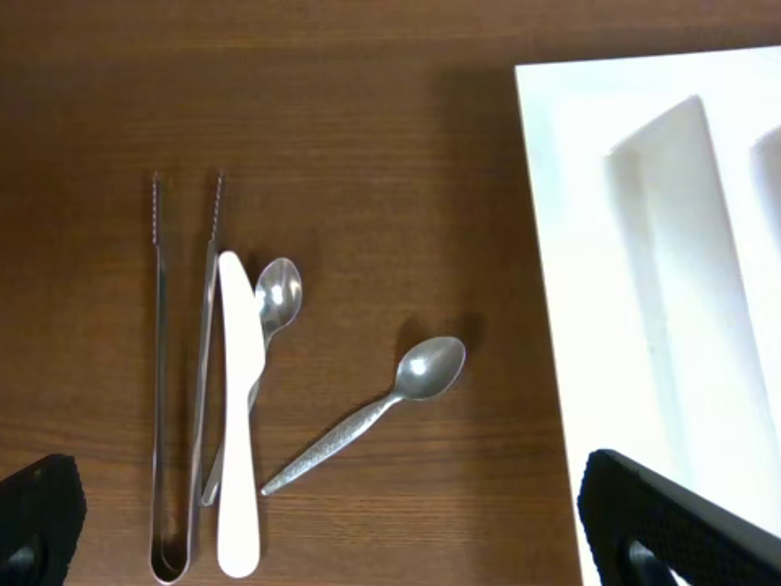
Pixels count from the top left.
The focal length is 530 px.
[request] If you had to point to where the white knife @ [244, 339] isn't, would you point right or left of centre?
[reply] Right.
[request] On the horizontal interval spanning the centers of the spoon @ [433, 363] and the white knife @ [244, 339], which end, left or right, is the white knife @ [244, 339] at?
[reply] Left.
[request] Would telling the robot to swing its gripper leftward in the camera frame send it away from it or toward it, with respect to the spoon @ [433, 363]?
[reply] Away from it.
